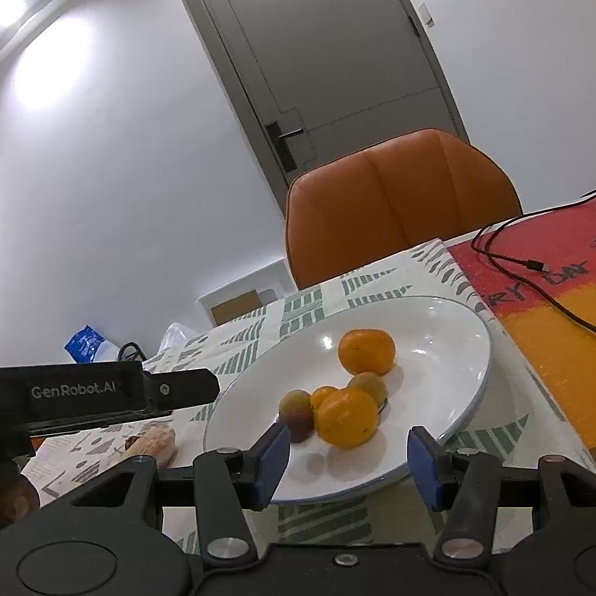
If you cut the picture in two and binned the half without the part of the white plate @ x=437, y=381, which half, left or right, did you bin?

left

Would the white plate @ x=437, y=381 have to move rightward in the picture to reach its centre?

no

